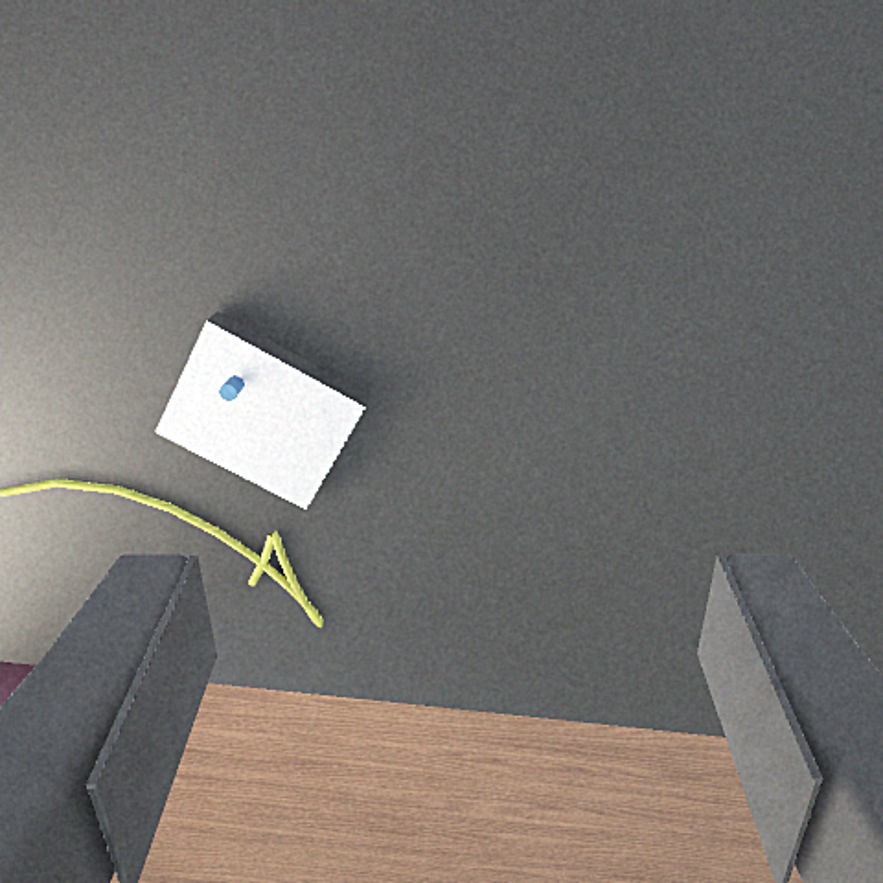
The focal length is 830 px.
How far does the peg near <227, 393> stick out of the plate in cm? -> approx. 1 cm
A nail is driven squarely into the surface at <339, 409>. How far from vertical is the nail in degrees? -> approx. 1 deg
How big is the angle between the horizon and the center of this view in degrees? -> approx. 64 deg
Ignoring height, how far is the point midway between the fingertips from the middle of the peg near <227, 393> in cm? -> approx. 15 cm
